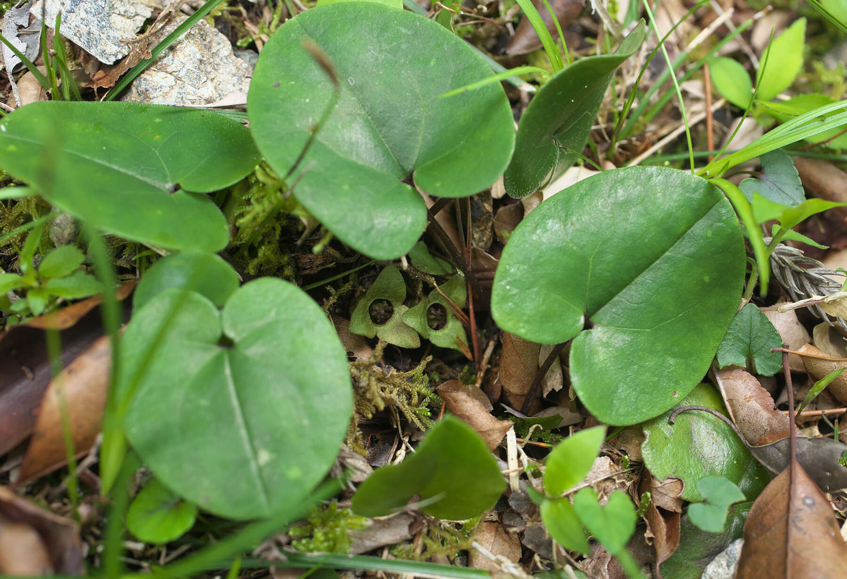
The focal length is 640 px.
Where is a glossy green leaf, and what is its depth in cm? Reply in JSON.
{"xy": [626, 286], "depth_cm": 18.1}
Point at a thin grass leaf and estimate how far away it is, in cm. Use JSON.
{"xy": [495, 80], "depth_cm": 16.6}
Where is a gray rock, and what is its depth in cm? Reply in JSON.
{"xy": [191, 69], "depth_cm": 21.3}
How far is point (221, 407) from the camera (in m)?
0.143
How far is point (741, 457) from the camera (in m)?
0.189
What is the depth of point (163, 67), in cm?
21.2
